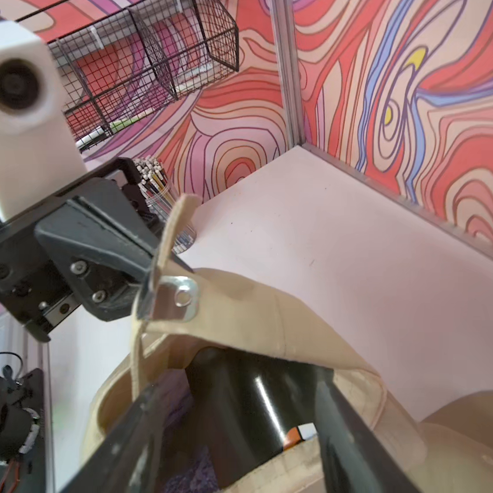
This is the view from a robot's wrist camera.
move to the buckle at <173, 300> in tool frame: left by 2.8 centimetres, up by 1.4 centimetres, forward by 2.8 centimetres
